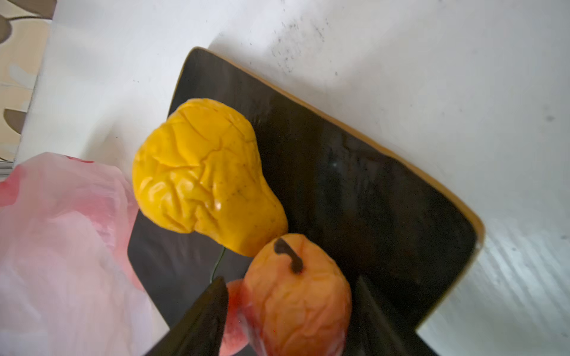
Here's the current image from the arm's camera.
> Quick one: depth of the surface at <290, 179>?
Maybe 11.3 centimeters.
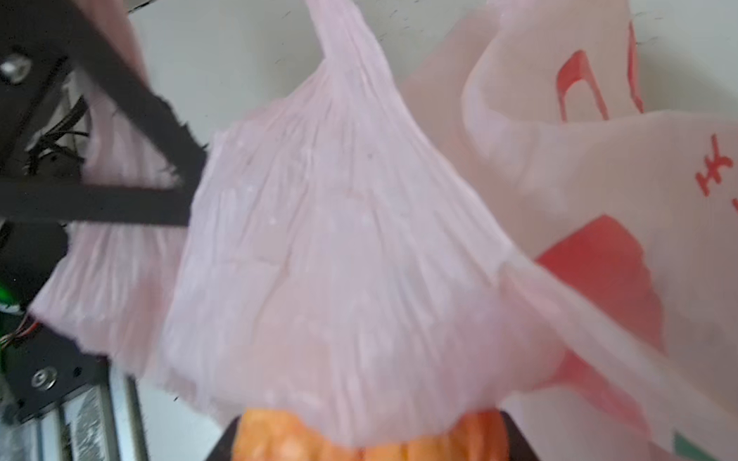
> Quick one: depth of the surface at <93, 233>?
Maybe 14.8 centimeters.
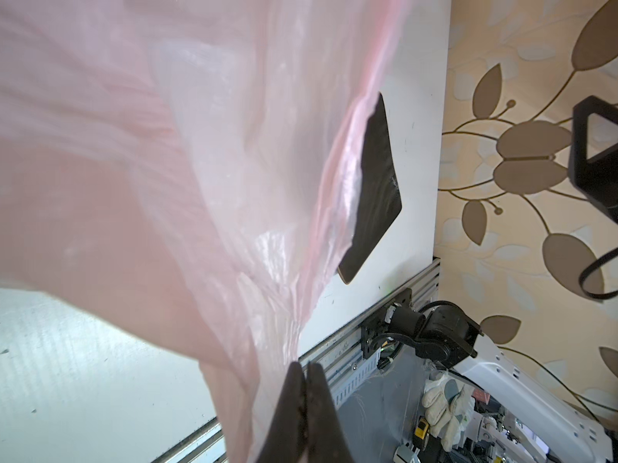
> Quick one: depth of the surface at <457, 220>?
Maybe 70.4 centimeters.
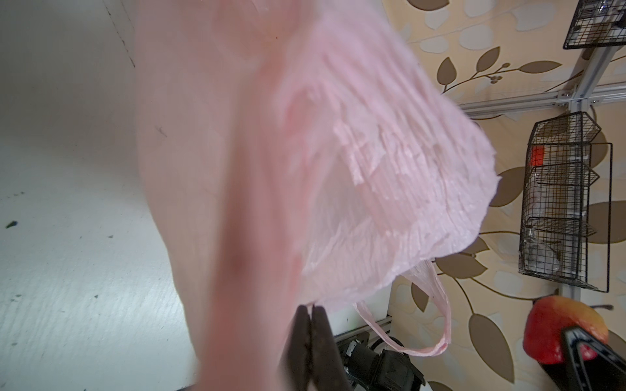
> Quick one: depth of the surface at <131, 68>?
Maybe 17.5 centimeters.
